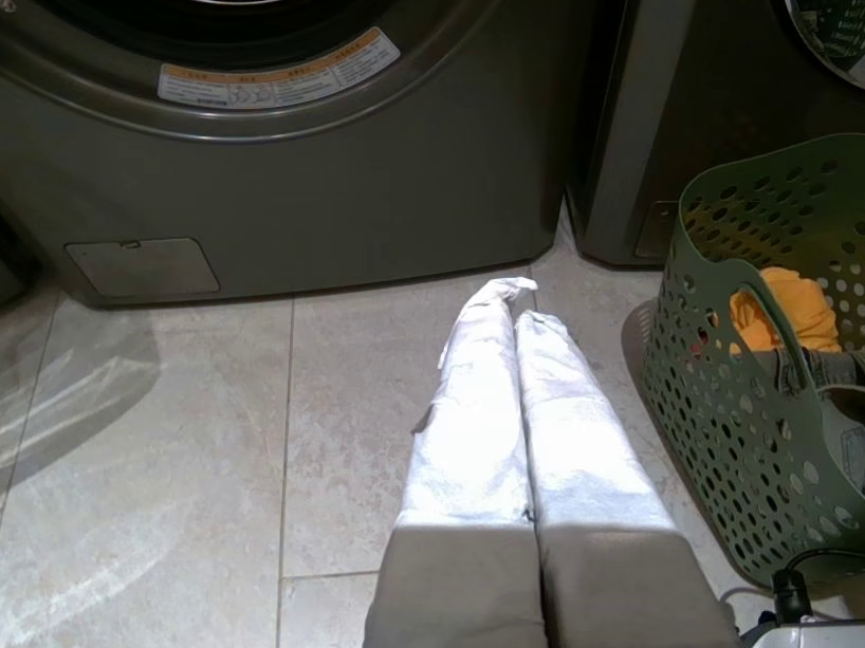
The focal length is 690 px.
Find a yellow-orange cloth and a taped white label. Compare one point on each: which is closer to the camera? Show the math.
Yellow-orange cloth: at (798, 295), depth ≈ 79.5 cm
Taped white label: at (291, 86), depth ≈ 70.1 cm
Compare the depths: 70.1 < 79.5
Closer: taped white label
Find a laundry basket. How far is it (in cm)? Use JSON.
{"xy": [841, 207], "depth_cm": 74.7}
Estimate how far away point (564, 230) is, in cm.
102.7
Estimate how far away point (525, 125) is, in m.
0.757
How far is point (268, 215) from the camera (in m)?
0.814
